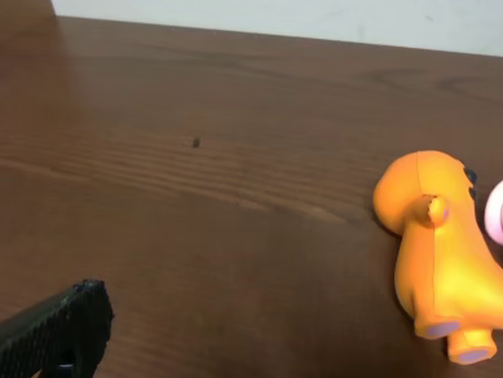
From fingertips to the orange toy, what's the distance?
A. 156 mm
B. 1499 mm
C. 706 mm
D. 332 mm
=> A
